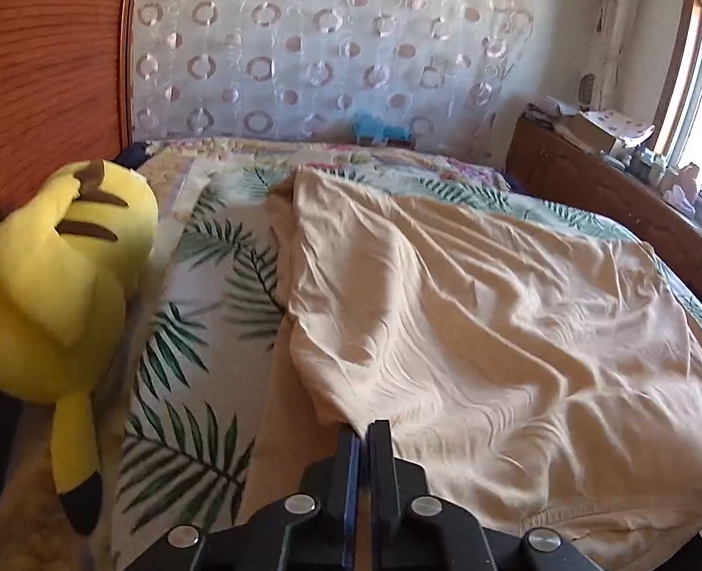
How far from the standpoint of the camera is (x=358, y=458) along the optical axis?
0.099 m

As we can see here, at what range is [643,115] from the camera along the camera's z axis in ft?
4.903

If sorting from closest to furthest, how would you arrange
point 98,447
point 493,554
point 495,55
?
point 493,554
point 98,447
point 495,55

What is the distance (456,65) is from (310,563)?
2291mm

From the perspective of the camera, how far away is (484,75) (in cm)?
186.6

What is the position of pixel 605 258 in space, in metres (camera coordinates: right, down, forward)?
(0.296, -0.042, 0.370)

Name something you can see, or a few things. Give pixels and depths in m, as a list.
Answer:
- bed (193,271): 0.264 m

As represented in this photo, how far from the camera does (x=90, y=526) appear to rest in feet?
0.852

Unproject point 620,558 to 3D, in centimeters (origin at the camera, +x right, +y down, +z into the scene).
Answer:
(13.0, 12.5, 11.0)

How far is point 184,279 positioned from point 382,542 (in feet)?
0.778

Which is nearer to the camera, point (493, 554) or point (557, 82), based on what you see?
point (493, 554)

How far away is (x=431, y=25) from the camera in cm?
169.1

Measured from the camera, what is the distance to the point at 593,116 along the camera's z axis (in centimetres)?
165.2

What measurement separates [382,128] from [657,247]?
1493mm

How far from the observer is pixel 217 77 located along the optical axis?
1705 mm

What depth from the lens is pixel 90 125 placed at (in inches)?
29.96

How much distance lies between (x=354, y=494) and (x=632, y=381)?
0.791 ft

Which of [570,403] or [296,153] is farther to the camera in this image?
[296,153]
